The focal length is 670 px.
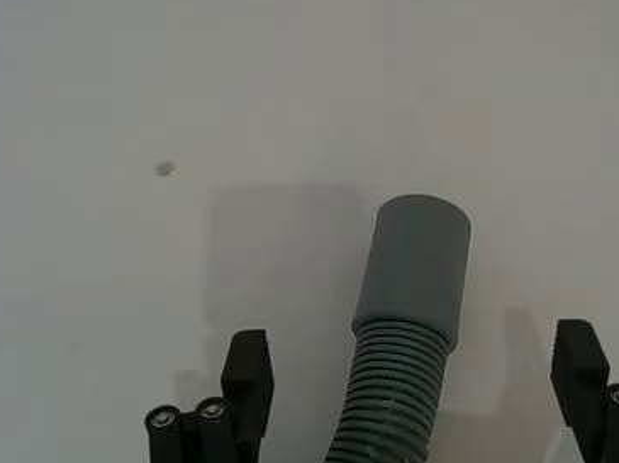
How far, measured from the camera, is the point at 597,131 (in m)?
0.237

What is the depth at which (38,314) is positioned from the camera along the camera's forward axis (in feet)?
0.668

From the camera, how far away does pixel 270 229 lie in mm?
213

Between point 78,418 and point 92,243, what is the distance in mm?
56

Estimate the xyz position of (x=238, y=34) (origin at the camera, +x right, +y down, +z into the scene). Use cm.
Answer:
(-2.6, -7.5, 26.1)

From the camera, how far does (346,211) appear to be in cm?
21.6

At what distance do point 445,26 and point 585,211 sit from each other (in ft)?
0.305

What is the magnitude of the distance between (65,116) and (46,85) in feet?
0.058

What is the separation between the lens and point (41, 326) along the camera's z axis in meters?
0.201

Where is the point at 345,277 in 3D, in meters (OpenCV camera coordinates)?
(0.011, 0.014, 0.204)

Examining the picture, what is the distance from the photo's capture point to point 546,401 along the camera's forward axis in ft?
0.616

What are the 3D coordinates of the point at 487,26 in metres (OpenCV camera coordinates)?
(0.070, -0.081, 0.260)

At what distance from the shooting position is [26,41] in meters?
0.268

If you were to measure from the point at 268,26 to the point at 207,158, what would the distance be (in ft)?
0.215

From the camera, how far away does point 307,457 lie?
180mm

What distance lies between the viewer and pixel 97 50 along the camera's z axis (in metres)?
0.262

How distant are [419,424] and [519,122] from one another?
13.9 centimetres

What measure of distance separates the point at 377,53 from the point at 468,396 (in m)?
0.132
